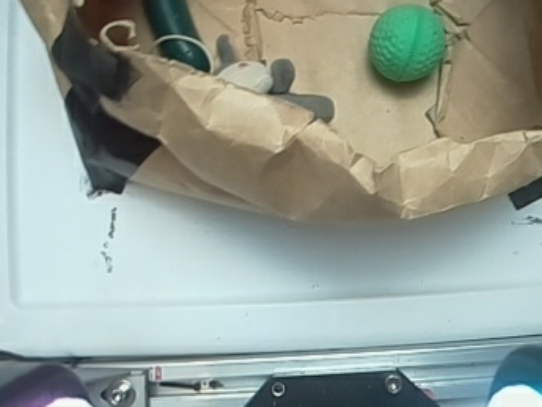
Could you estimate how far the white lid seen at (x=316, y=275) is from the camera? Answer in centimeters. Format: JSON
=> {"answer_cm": 29.2}
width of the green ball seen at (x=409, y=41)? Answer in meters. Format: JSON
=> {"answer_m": 0.040}
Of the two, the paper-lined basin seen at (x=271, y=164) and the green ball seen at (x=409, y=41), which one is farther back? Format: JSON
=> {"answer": "green ball"}
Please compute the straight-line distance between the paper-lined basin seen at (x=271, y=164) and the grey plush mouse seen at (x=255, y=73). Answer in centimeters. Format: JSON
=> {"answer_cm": 9.4}
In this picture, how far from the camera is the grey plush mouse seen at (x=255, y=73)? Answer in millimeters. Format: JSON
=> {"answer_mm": 265}
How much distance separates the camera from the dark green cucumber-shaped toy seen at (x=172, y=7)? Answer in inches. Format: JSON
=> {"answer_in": 11.6}
